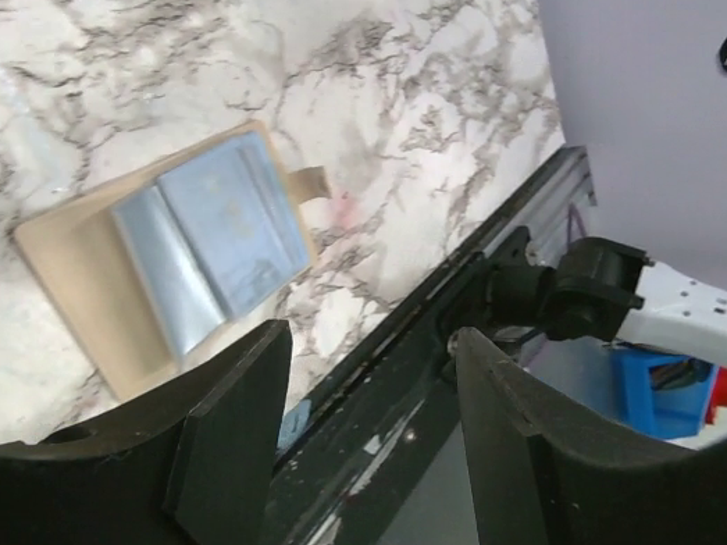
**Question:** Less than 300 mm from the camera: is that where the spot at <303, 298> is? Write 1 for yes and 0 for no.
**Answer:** 0

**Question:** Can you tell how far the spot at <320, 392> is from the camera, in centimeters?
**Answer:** Around 40.2 cm.

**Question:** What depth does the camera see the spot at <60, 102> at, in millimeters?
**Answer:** Around 269 mm.

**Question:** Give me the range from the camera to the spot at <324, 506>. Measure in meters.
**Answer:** Around 0.403 m.

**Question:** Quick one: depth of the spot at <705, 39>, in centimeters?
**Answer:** Around 58.7 cm.

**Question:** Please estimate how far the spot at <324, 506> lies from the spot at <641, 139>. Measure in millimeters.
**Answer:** Around 593 mm.

